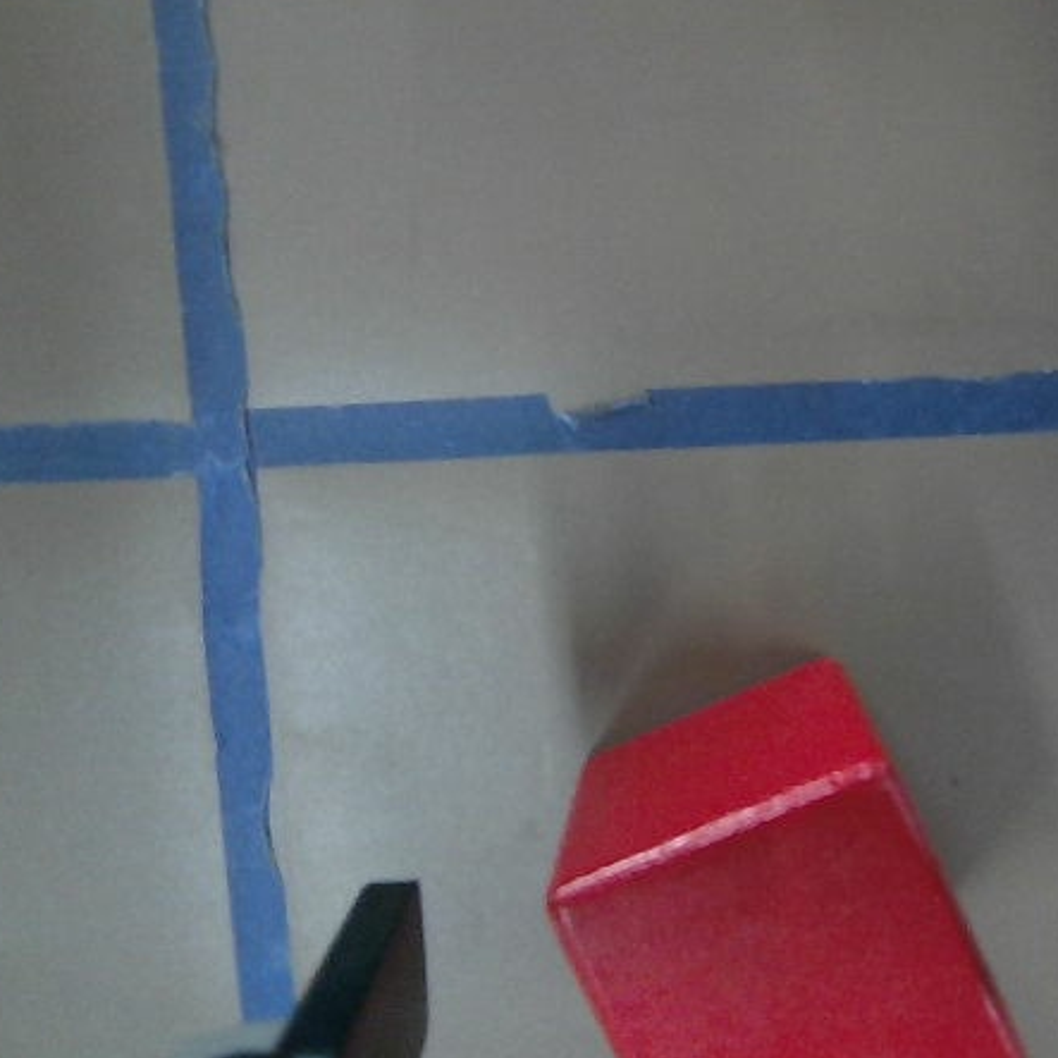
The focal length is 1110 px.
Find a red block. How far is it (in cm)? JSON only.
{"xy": [755, 915], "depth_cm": 14.3}
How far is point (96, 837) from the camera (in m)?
0.196
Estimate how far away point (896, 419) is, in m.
0.182
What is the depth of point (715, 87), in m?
0.175
